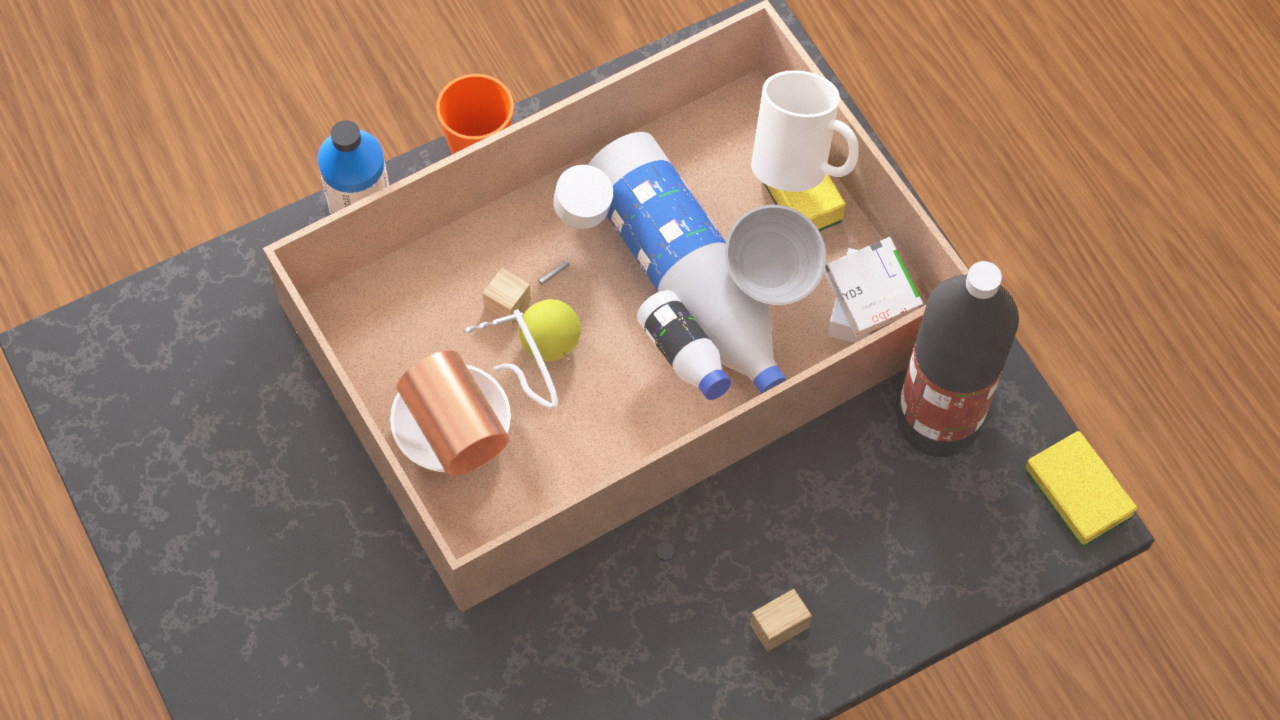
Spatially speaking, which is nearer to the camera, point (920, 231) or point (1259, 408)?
point (920, 231)

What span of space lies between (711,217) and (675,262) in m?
0.135

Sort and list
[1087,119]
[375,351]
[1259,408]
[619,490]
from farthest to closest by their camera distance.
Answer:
1. [1087,119]
2. [1259,408]
3. [375,351]
4. [619,490]

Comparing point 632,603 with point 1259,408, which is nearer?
point 632,603

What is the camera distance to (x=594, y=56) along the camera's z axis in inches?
132.77

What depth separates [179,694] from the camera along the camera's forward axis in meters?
2.097

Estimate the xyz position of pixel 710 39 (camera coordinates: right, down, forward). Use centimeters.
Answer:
(7.5, -34.2, 230.4)

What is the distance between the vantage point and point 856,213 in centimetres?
233.5

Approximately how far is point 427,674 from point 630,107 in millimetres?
651

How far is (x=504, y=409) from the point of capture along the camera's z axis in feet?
7.213

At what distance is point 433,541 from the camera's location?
2058 mm

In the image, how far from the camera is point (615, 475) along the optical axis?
6.797ft

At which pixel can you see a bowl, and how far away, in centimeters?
(775, 254), 222.2 centimeters

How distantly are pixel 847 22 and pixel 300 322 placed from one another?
147.2cm

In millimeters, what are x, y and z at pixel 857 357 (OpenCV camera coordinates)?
(216, -2, 2150)

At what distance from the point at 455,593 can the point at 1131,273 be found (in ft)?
4.857

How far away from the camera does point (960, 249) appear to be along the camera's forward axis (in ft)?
10.590

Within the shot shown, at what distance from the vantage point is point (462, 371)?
2.130 meters
